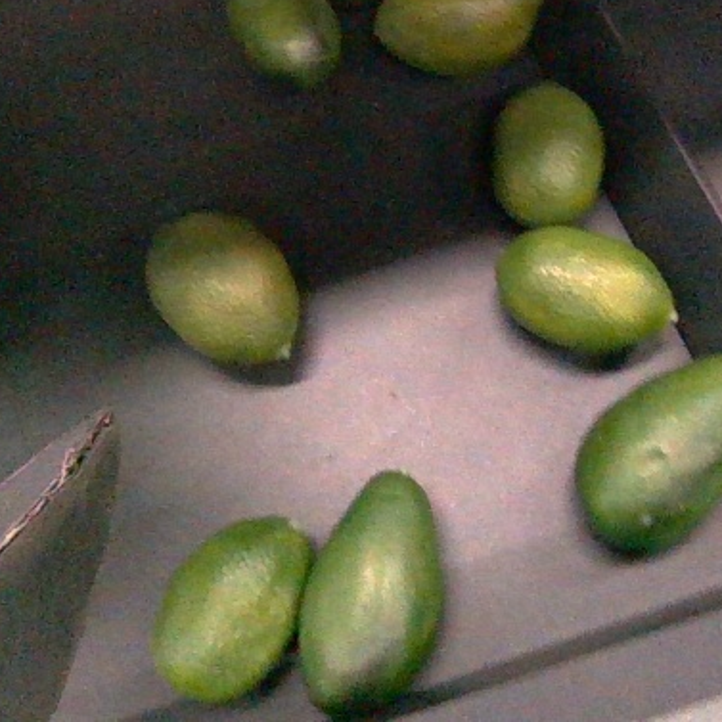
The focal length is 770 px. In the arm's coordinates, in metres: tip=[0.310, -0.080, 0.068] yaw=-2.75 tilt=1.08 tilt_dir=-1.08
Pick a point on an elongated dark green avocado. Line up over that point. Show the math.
Elongated dark green avocado: pixel (372, 590)
Spot straight below the gripper: (486, 644)
Offset right in the image ~ -0.041 m
Offset up in the image ~ 0.014 m
Image right, in the arm's axes = (cos(yaw), sin(yaw)) = (cos(-2.75), sin(-2.75)) = (-0.924, -0.382)
Image up, in the arm's axes = (-sin(yaw), cos(yaw)) = (0.382, -0.924)
Move = offset right * image right + offset up * image up = -0.041 * (-0.924, -0.382) + 0.014 * (0.382, -0.924) = (0.043, 0.003) m
Goal = tip + move = (0.310, -0.080) + (0.043, 0.003) = (0.353, -0.077) m
Length of the move = sqrt(0.043**2 + 0.003**2) = 0.043 m
Lined up to begin with (within 0.02 m)? 0.043 >= 0.02, so no
